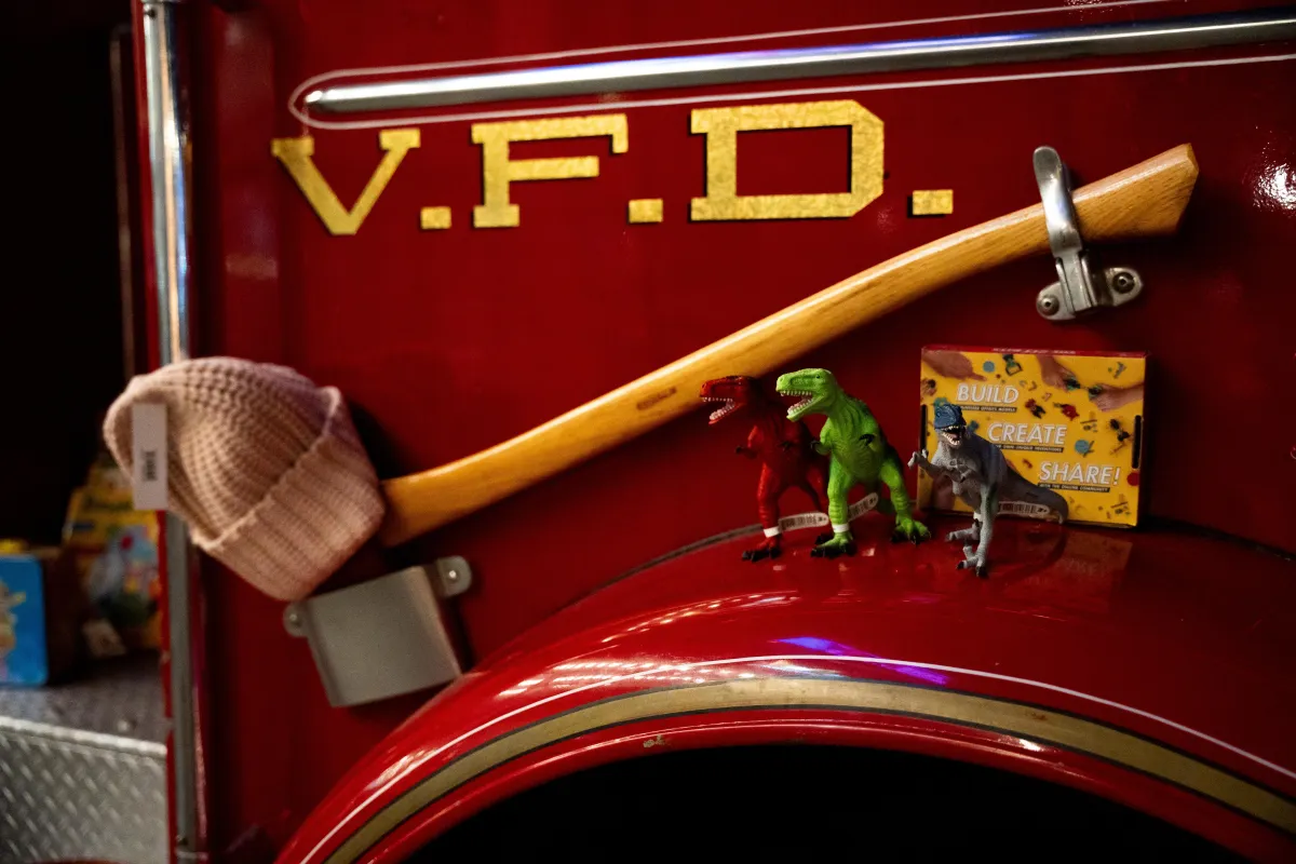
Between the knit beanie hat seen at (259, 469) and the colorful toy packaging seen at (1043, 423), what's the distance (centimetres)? The distance is about 66.2 cm.
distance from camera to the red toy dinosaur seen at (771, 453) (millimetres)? Approximately 1094 mm.
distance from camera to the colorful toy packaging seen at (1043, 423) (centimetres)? The camera is 111.0 cm from the colorful toy packaging seen at (1043, 423).
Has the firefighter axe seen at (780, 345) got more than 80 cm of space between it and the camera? yes
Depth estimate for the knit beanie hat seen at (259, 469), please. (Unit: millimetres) It's roughly 1238 mm from the lens.
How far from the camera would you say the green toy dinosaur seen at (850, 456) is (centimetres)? 106.6 cm.
